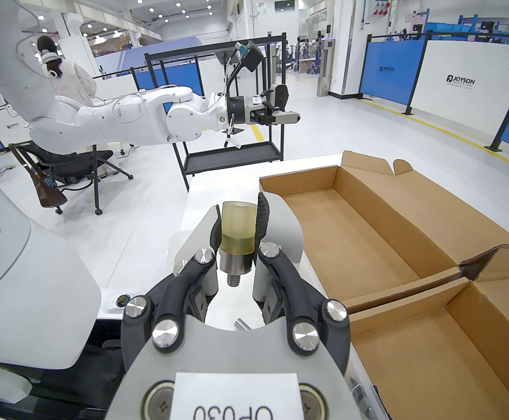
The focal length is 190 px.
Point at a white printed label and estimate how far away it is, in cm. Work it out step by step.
Pixel: (202, 395)
Edge pixels: (173, 396), (300, 396)
Apparent size = 300 - 173 = 127 px
Actual size: about 3.2 cm
Depth = focal length * actual size / apparent size = 190 * 3.2 / 127 = 4.8 cm
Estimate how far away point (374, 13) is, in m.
2.82
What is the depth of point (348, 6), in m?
2.82
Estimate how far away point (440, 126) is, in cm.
237.8
